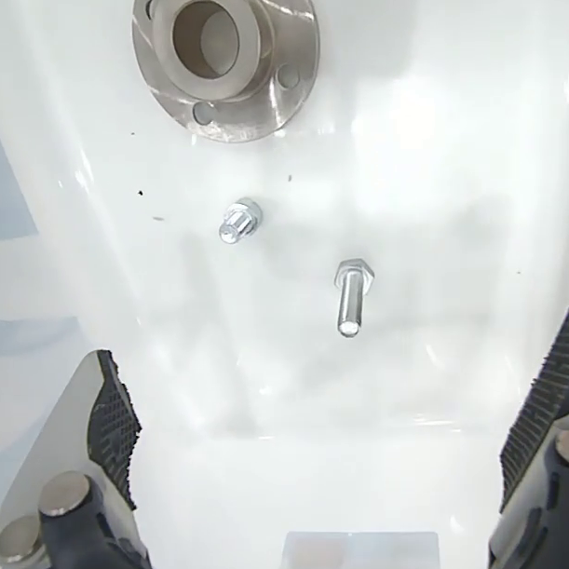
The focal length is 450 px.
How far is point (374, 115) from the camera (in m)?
0.146
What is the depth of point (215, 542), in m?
0.297
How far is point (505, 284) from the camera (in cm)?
17.5
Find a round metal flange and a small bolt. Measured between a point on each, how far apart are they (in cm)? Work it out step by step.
Round metal flange: at (279, 35), depth ~ 12.9 cm
Small bolt: at (348, 301), depth ~ 16.7 cm
Offset in the image plane ~ 7.8 cm
Depth offset = 16.7 - 12.9 = 3.8 cm
Distance = sqrt(offset in the image plane**2 + depth offset**2) = sqrt(7.8**2 + 3.8**2) = 8.7 cm
